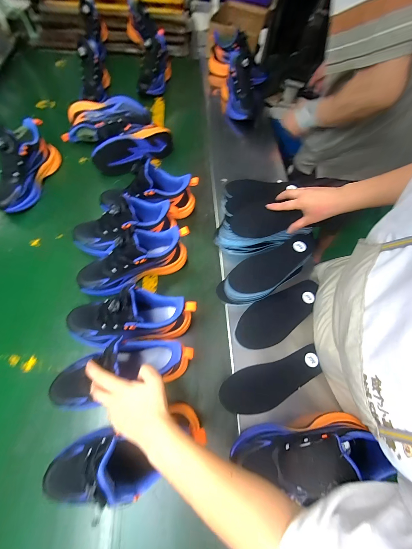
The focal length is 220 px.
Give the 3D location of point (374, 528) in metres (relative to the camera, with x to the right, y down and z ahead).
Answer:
(0.134, 0.202, 0.174)

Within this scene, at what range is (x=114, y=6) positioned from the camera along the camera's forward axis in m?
1.124

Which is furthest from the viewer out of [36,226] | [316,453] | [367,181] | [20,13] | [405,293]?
[20,13]

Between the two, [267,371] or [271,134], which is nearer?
[267,371]

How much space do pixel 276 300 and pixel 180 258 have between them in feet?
0.817

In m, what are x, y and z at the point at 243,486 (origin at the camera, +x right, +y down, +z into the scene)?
(0.038, 0.217, 0.224)

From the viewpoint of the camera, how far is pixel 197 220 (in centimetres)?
62.0

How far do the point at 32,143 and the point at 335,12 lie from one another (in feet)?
2.521

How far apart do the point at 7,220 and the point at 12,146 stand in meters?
0.189

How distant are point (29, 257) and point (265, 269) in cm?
58.5

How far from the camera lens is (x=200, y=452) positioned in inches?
9.75

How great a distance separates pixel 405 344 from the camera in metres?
0.194

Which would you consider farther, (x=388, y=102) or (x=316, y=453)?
(x=388, y=102)

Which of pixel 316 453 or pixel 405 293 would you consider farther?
pixel 316 453

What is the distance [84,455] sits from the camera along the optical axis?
347 mm

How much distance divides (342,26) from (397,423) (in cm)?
70.9

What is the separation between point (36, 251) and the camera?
56.4 cm

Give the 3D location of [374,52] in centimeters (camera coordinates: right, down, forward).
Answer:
(32.5, -42.8, 42.3)

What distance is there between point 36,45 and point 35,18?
0.106 meters

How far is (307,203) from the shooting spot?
0.425 meters

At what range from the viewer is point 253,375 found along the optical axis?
1.448 feet

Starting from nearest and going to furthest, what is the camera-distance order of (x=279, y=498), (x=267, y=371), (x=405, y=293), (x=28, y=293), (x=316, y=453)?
(x=405, y=293) → (x=279, y=498) → (x=316, y=453) → (x=267, y=371) → (x=28, y=293)

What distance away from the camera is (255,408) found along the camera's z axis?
417 millimetres
